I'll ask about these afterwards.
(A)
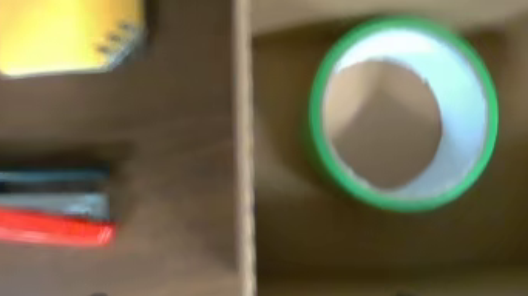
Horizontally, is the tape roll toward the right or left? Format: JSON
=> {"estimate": "right"}
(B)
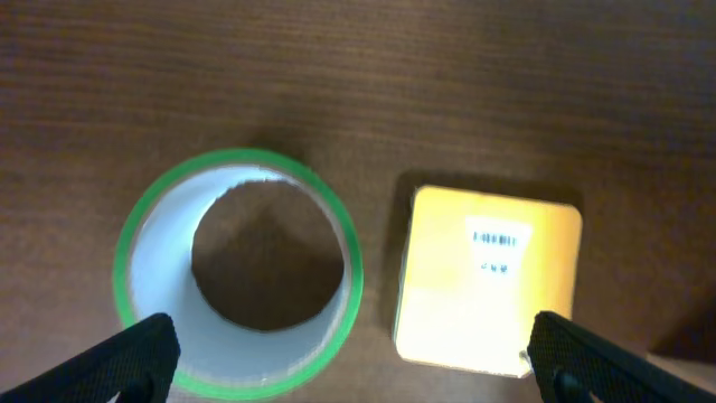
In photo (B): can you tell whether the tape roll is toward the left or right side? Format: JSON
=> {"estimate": "left"}
